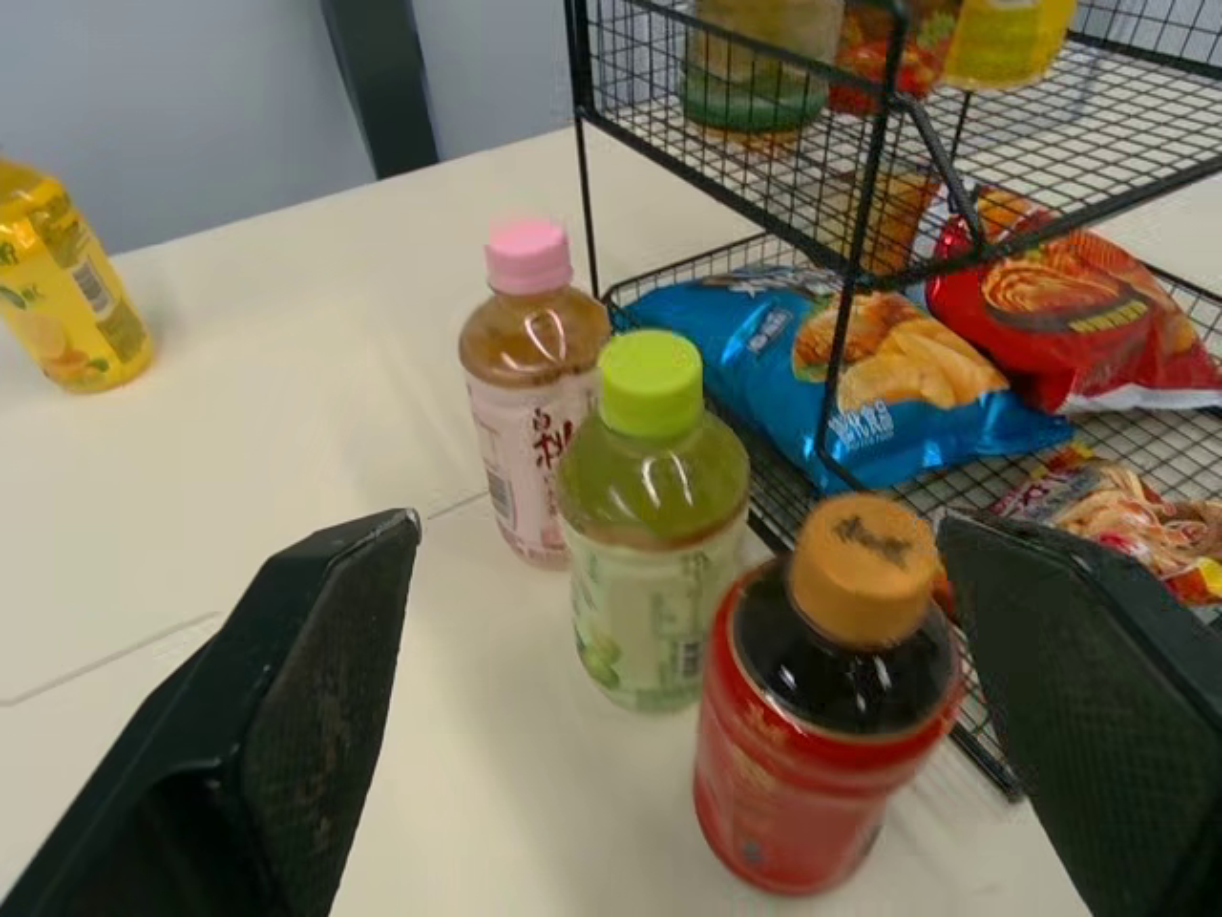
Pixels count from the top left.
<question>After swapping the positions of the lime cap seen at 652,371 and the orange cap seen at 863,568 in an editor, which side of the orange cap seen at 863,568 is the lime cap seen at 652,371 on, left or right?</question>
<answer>Right.</answer>
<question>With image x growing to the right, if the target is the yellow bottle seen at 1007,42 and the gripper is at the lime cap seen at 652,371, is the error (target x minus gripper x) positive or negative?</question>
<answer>Positive.</answer>
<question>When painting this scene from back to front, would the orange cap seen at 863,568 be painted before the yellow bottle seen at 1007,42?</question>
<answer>No.</answer>
